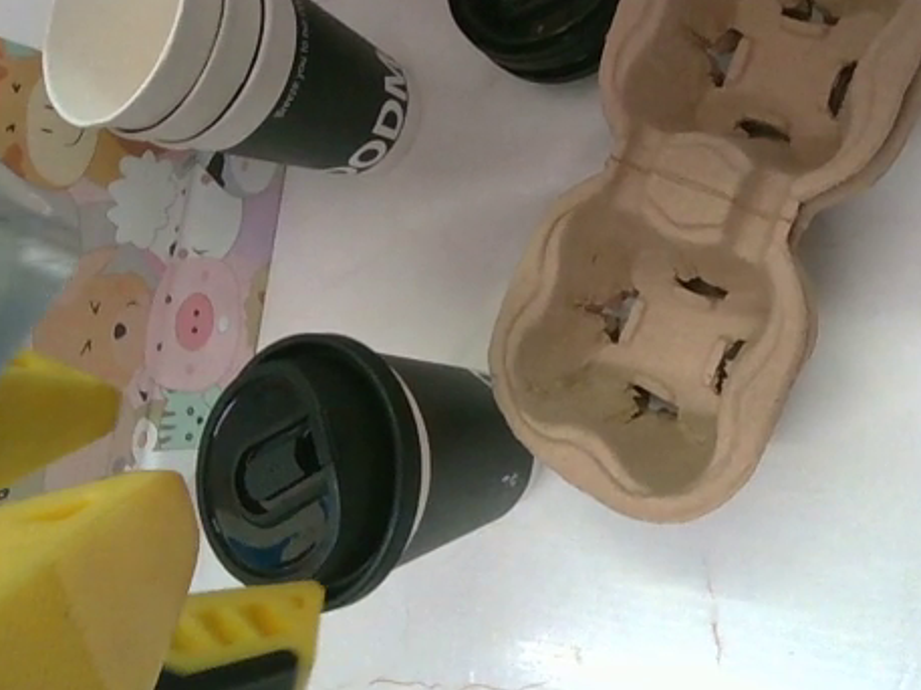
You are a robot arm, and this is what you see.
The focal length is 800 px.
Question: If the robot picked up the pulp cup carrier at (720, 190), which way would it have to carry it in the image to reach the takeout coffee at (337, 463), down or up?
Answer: Down.

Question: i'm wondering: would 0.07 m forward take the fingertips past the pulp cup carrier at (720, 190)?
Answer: No.

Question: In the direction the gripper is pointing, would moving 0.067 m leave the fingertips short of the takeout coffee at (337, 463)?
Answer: Yes.

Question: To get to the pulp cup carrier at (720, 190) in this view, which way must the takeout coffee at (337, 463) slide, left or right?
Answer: Right.

